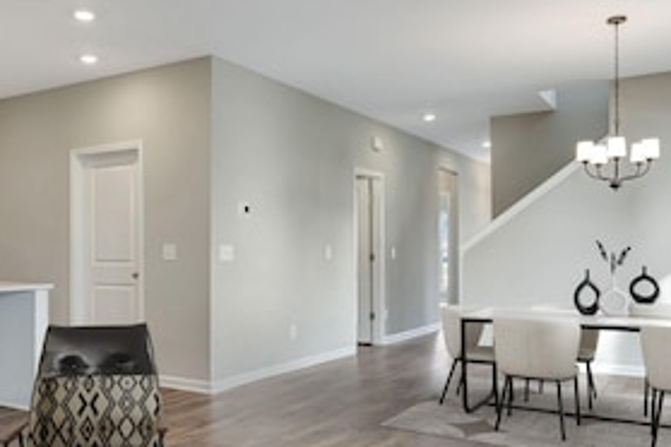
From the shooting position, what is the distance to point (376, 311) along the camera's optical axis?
8.61 meters

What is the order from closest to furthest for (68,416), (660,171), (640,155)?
(68,416) → (640,155) → (660,171)

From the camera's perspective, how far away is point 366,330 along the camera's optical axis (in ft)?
28.2

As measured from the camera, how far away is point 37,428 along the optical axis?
280 cm

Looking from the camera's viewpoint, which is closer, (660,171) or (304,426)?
(304,426)

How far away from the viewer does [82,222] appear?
6.21m

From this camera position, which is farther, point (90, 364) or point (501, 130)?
point (501, 130)

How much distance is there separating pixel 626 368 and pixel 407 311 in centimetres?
322

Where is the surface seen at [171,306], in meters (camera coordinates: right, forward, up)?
(-1.42, 5.60, -0.71)

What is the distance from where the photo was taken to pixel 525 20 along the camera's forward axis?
497 centimetres

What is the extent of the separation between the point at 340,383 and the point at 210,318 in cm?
136

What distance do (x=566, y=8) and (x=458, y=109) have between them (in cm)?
327

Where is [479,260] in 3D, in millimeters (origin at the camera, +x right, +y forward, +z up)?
(1470, 7267, -403)

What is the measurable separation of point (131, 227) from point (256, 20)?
232cm

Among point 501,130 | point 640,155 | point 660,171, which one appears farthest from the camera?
point 501,130

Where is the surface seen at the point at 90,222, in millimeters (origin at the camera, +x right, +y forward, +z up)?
(-2371, 6224, 8)

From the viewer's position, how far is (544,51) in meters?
5.76

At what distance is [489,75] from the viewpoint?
6.51m

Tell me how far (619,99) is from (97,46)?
4.74 metres

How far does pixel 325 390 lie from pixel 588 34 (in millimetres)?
3454

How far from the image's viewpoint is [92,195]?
6.23 m

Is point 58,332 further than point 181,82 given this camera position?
No

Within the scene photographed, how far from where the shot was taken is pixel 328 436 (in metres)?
4.31
